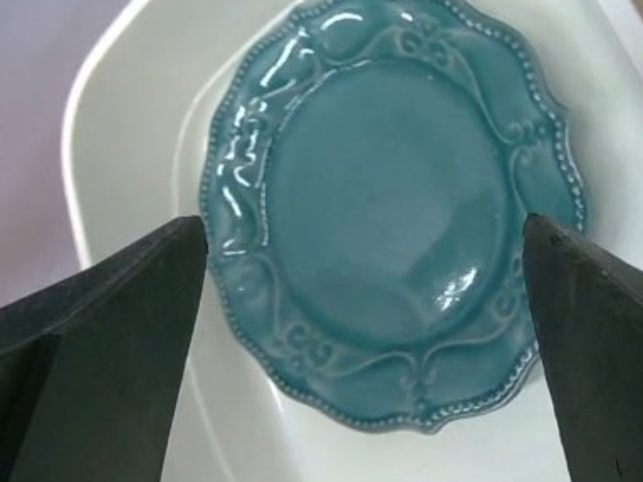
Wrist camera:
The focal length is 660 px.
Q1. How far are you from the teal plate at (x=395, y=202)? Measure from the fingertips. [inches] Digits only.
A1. 6.4

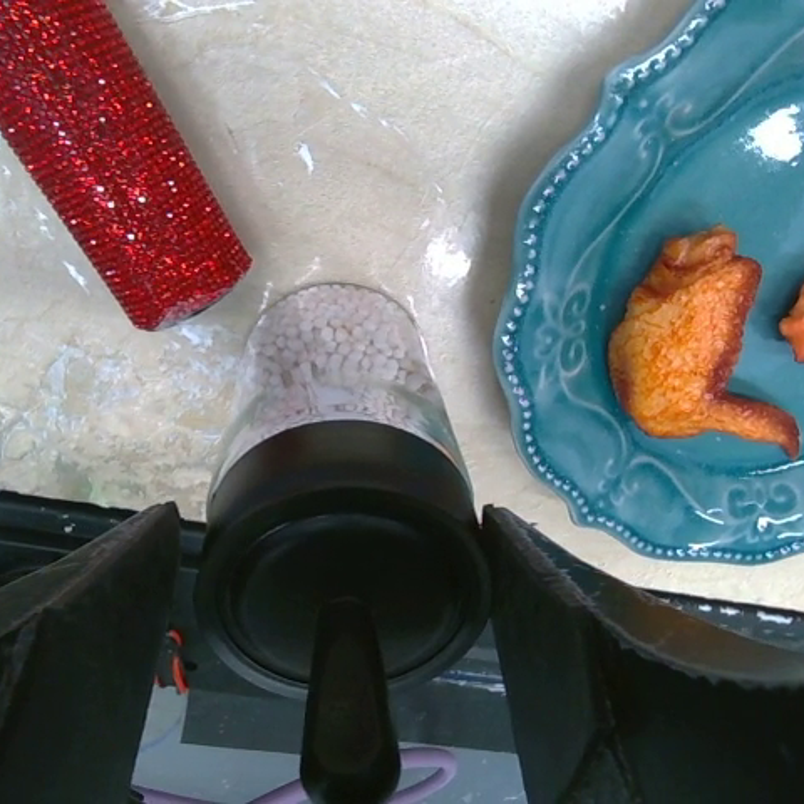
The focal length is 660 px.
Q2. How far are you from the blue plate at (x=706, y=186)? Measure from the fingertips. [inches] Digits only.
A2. 5.9

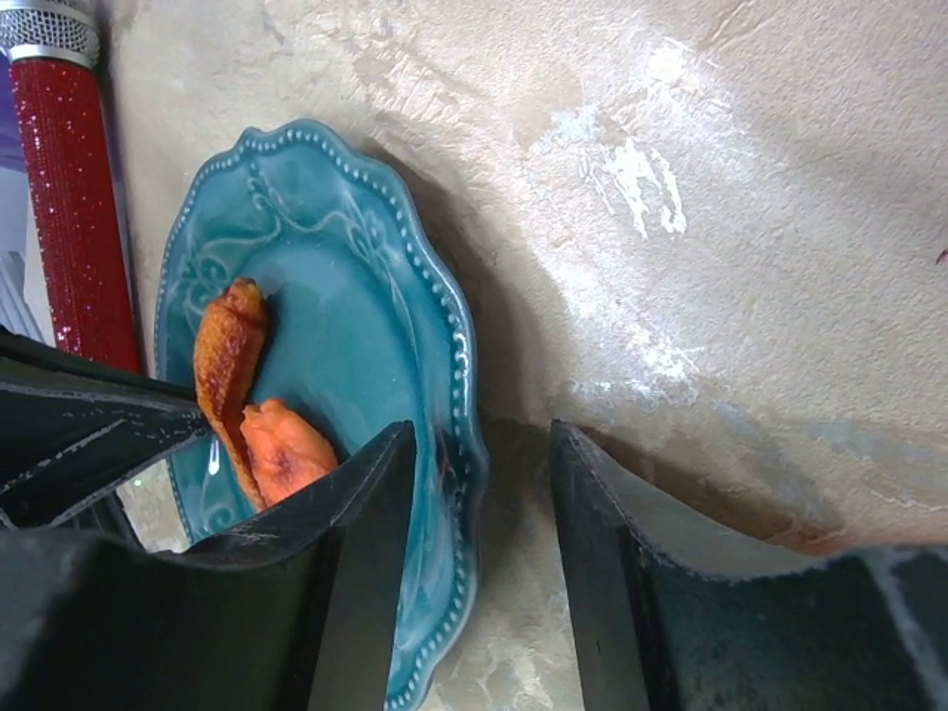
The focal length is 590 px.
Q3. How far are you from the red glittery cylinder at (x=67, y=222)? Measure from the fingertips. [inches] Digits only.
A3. 11.6

